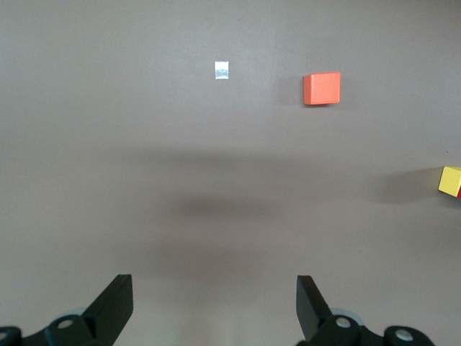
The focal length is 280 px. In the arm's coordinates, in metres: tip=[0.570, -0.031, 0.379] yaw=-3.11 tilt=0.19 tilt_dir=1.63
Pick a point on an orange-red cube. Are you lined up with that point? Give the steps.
Orange-red cube: at (322, 86)
Spot straight below the gripper: (225, 152)
Error right in the image ~ 0.166 m
Error up in the image ~ 0.116 m
Image right, in the arm's axes = (cos(yaw), sin(yaw)) = (cos(-3.11), sin(-3.11)) = (-1.000, -0.032)
Image up, in the arm's axes = (-sin(yaw), cos(yaw)) = (0.032, -1.000)
Move = error right * image right + error up * image up = 0.166 * (-1.000, -0.032) + 0.116 * (0.032, -1.000) = (-0.162, -0.121) m
New position = tip + move = (0.570, -0.031) + (-0.162, -0.121) = (0.408, -0.152) m
Length of the move = sqrt((-0.162)**2 + (-0.121)**2) = 0.202 m
Lined up (within 0.02 m)? 0.202 >= 0.02, so no
